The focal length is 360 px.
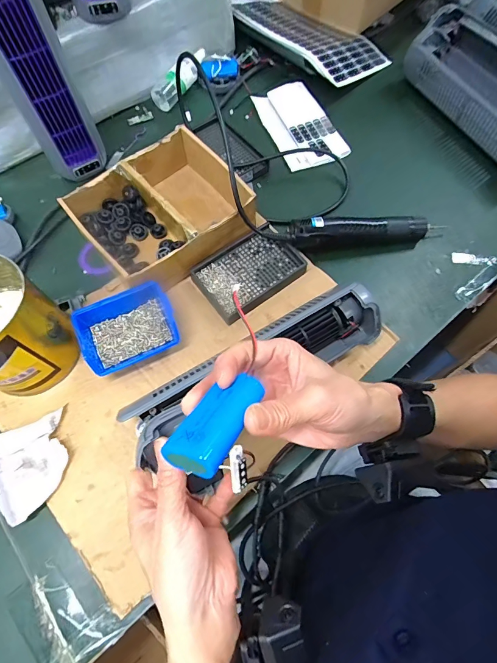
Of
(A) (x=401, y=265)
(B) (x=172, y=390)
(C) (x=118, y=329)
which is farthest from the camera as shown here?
(A) (x=401, y=265)

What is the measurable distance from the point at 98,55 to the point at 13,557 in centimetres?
68.8

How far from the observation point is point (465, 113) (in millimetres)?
596

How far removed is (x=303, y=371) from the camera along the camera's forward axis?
25.2 centimetres

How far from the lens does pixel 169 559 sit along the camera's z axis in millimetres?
232

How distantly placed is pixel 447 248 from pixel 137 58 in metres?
0.586

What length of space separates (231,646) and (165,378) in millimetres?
267

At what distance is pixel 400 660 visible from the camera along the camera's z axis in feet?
0.644

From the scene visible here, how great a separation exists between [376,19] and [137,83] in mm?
511

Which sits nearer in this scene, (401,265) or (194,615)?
(194,615)

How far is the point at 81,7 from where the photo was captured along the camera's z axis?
0.507m

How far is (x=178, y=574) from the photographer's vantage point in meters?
0.229

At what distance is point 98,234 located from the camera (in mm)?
491

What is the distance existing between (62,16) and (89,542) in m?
0.711

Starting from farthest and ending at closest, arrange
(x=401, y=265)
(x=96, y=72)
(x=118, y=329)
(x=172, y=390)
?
1. (x=96, y=72)
2. (x=401, y=265)
3. (x=118, y=329)
4. (x=172, y=390)

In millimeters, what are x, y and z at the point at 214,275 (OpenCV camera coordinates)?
(-46, -76, 480)

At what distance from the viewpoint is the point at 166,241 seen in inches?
19.70

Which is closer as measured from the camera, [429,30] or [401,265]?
[401,265]

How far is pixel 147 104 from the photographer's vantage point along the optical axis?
0.629 metres

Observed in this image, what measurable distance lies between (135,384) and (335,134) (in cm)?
51.7

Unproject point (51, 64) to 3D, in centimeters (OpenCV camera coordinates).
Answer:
(-23.8, -32.3, 43.1)

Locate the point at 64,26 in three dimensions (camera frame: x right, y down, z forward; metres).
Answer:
(-0.274, -0.455, 0.531)
